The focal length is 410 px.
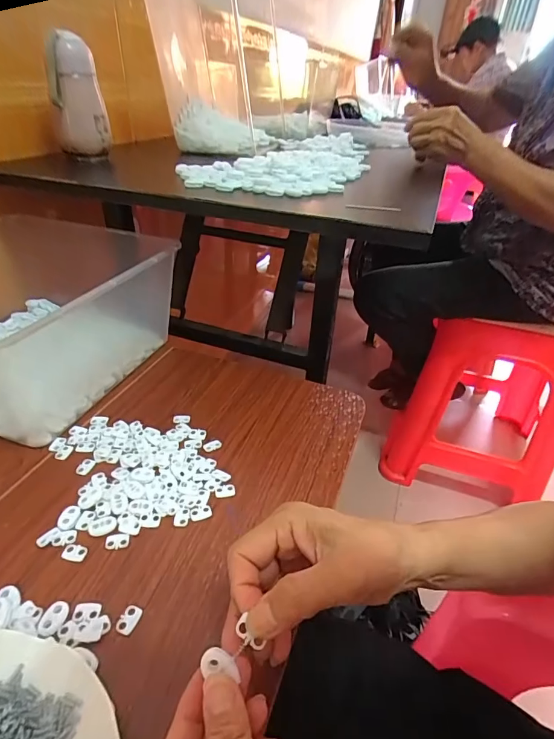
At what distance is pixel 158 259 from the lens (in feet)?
1.60

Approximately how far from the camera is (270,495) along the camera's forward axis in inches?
15.28

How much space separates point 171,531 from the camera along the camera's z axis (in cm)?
35.6

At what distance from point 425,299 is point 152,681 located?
0.73m

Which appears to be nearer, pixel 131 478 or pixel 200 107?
pixel 131 478

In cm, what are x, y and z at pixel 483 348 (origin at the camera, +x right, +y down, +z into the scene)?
(43.8, -4.4, 86.5)

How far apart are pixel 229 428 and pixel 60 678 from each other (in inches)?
10.14

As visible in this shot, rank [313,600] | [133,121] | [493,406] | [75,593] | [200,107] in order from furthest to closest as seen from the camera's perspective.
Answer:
1. [493,406]
2. [133,121]
3. [200,107]
4. [75,593]
5. [313,600]

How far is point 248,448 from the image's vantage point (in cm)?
44.1

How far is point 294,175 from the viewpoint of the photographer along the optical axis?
52.3 cm

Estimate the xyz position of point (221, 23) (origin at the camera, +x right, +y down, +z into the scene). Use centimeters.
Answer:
(-13.6, -84.3, 99.3)

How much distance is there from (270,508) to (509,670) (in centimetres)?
25.5

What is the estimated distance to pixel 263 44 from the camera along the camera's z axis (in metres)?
1.42

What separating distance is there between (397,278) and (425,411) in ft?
1.20

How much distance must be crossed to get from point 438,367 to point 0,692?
90.1 centimetres

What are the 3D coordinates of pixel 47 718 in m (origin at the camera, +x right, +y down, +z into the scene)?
(-0.133, 0.202, 0.236)

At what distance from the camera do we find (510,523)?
1.062ft

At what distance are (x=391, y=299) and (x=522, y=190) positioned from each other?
266 mm

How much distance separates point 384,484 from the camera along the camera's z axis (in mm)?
1054

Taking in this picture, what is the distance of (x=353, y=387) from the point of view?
153.7 cm

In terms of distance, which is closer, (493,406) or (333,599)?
(333,599)

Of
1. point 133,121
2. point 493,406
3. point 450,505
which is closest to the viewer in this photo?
point 133,121

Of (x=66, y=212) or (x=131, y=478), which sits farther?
(x=66, y=212)
